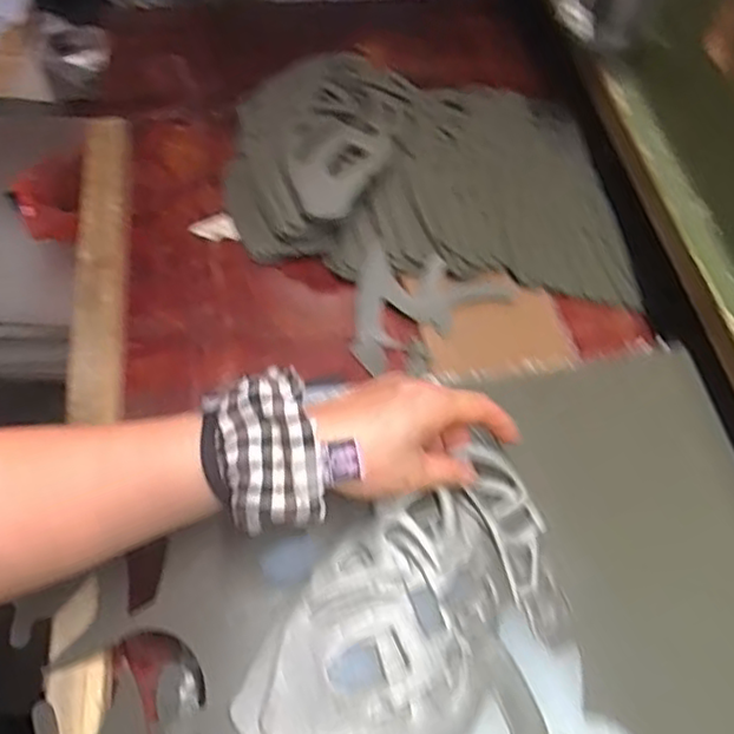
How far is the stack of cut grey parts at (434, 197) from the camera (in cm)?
62.7
